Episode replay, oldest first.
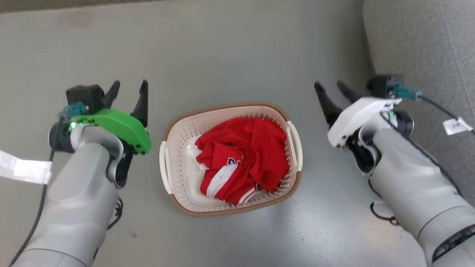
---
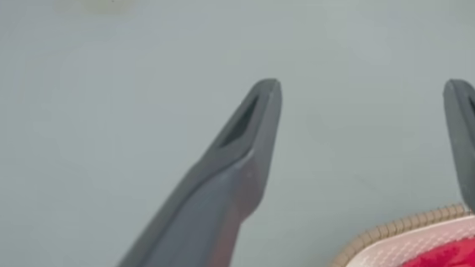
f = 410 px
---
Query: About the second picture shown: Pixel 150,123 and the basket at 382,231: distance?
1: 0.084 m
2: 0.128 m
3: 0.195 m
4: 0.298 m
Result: 4
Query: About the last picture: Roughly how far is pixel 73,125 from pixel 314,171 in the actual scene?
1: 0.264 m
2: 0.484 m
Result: 1
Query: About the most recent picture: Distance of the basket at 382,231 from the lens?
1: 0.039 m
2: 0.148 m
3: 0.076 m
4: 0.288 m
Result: 4
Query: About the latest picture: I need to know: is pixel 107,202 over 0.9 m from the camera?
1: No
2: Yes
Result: 1
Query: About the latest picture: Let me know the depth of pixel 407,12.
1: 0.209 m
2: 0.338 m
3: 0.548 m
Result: 3
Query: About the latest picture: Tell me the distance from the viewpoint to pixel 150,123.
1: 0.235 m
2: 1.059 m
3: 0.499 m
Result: 3
